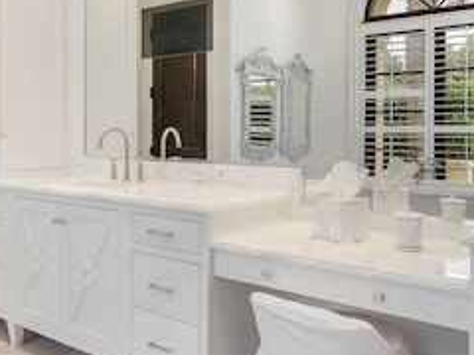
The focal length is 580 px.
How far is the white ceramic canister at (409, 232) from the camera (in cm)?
209.4
